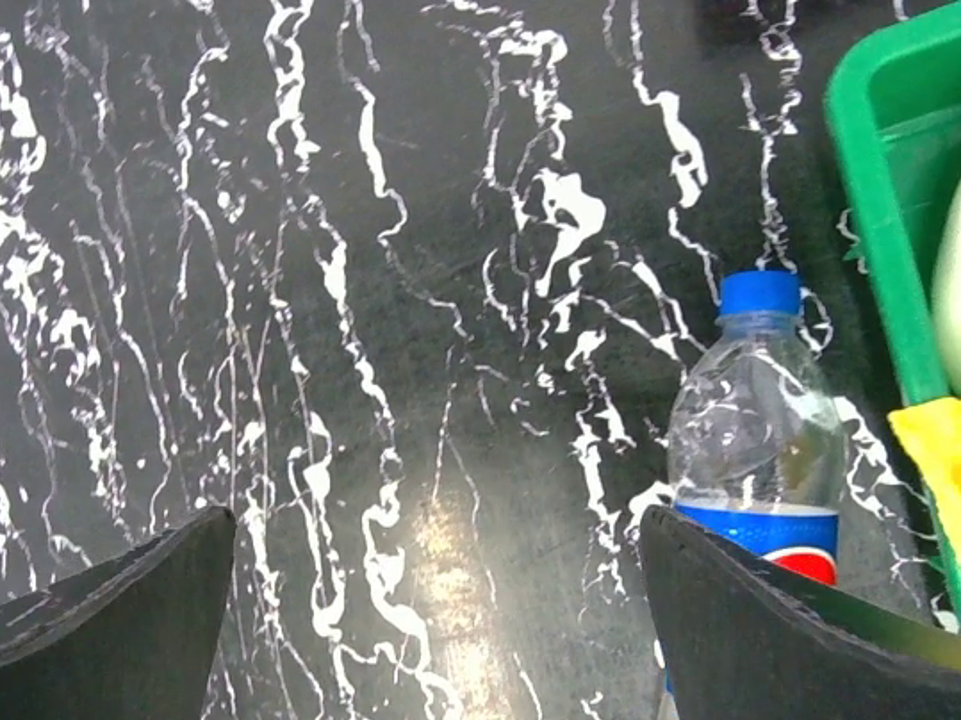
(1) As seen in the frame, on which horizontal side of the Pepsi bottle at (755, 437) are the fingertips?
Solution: left
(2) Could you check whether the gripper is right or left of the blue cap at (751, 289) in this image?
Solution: left
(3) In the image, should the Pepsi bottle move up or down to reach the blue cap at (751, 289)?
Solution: up
